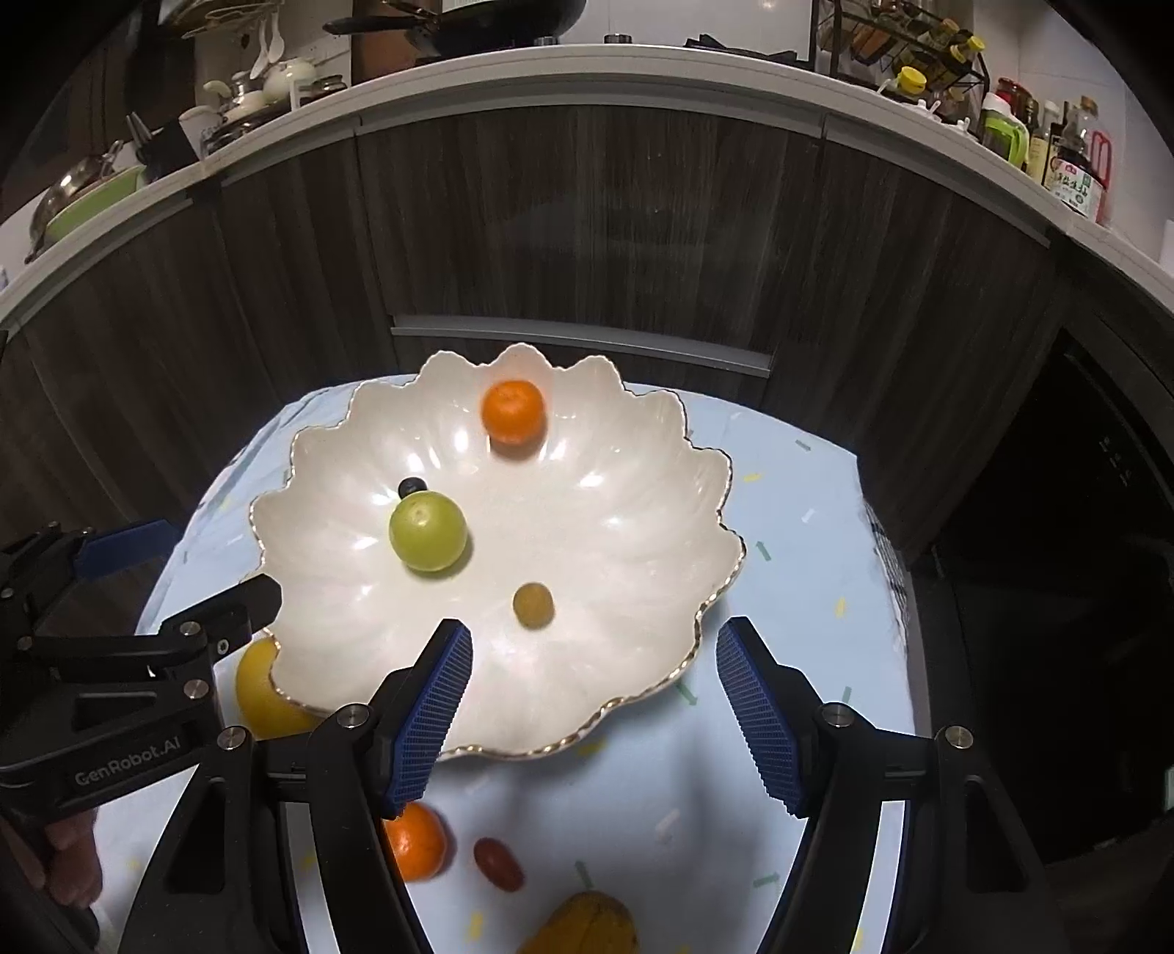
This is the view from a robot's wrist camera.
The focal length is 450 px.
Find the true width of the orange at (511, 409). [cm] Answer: 4.4 cm
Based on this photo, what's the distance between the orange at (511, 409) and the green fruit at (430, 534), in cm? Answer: 10.4 cm
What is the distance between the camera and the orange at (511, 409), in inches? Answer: 11.7 in
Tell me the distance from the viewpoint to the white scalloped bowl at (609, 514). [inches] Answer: 11.7 in
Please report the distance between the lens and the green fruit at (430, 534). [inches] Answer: 9.6 in
